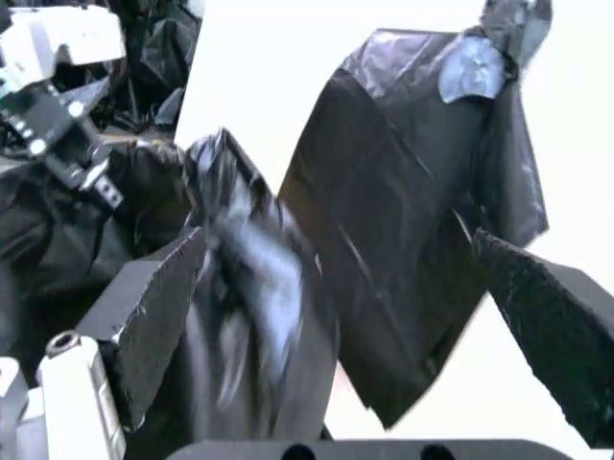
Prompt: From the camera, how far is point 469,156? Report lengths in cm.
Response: Estimated at 34.3 cm.

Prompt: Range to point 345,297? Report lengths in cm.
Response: Roughly 44.5 cm from the viewpoint.

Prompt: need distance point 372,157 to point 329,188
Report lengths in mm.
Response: I'd say 76 mm.

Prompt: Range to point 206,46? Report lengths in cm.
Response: The camera is 76.0 cm from point 206,46.

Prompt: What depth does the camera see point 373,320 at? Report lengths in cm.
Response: Around 41.4 cm.

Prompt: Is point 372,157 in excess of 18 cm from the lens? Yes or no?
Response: Yes.

